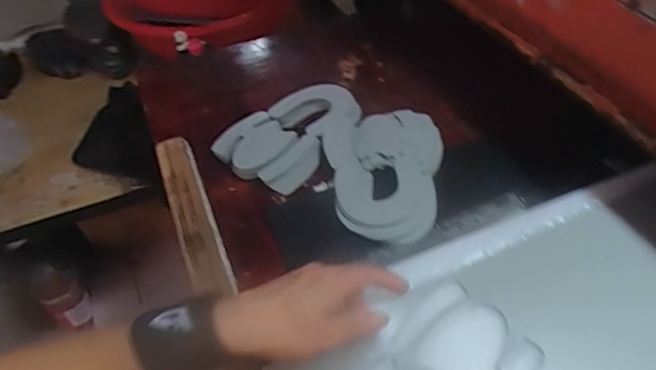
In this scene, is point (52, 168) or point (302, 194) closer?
point (302, 194)

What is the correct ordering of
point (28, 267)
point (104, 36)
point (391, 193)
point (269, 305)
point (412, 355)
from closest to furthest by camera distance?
point (269, 305) → point (412, 355) → point (391, 193) → point (104, 36) → point (28, 267)

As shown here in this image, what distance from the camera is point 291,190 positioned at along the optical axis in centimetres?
60.3

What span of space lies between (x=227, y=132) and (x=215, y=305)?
342 mm

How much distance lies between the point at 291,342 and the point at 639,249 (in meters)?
0.341

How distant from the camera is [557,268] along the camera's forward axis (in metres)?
0.420

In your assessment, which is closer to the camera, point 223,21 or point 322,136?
point 322,136

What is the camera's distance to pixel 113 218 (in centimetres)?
136.5

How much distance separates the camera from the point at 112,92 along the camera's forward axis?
1170mm

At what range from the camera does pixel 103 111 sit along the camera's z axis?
113.4 centimetres

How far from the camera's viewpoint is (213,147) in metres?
0.633

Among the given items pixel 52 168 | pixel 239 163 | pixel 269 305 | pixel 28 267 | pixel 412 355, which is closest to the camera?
pixel 269 305

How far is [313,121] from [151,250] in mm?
904

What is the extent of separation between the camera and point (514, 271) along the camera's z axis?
421 millimetres

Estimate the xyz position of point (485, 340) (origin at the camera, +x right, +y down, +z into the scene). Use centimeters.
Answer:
(12.2, 12.1, 38.0)

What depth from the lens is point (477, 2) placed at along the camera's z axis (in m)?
0.600

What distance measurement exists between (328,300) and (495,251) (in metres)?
0.172

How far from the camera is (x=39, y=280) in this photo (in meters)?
1.323

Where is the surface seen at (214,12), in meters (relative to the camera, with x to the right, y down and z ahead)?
(-0.224, -0.346, 1.130)

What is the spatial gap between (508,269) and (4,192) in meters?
0.937

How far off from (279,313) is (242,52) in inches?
22.32

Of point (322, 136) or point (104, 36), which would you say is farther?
point (104, 36)

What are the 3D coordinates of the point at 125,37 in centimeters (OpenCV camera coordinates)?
(-39.5, -28.8, 113.1)
